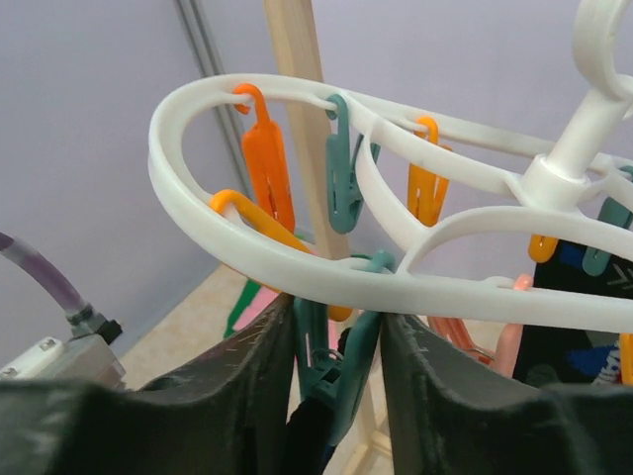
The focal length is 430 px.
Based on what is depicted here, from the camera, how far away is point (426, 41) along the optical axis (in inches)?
20.05

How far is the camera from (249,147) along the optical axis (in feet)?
0.611

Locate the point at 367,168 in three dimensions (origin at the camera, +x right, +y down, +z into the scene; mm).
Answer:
(20, -27, 164)

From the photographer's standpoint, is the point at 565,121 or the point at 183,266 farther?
the point at 183,266

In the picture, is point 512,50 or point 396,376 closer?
point 396,376

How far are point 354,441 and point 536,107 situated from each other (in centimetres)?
47.9

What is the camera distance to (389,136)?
0.619 feet

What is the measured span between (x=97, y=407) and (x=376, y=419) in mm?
583

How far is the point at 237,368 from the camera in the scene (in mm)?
82

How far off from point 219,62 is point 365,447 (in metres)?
0.652

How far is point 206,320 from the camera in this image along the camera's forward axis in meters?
0.774

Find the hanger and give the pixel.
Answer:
(256, 252)

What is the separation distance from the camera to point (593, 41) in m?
0.123

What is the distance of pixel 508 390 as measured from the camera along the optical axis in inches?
2.62

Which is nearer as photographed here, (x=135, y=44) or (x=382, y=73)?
(x=382, y=73)

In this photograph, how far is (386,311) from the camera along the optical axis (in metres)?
0.118

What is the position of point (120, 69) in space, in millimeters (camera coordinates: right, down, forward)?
(-290, -249, 656)

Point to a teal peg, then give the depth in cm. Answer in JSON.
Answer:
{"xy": [330, 371], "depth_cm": 13.6}

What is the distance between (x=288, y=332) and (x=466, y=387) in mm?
63
